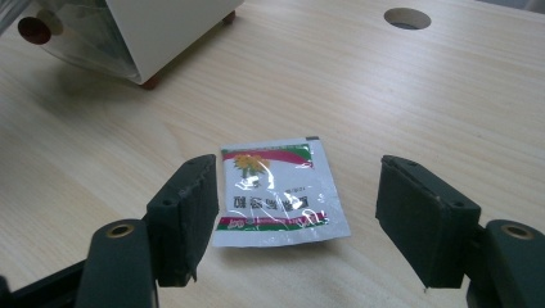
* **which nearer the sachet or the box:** The sachet.
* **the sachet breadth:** 65 mm.
